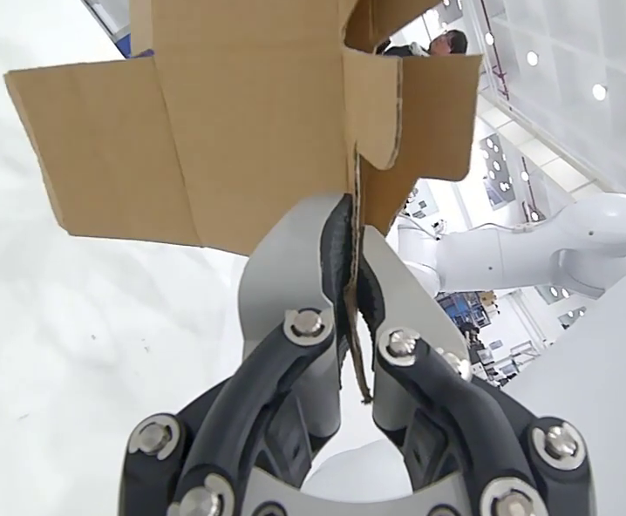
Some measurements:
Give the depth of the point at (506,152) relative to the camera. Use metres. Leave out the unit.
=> 6.46
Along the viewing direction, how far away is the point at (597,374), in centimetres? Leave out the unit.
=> 36
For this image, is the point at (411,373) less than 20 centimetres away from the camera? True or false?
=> True
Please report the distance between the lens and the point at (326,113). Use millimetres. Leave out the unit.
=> 128
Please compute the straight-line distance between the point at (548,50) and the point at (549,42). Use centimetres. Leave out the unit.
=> 14
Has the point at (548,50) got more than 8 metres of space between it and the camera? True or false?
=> False
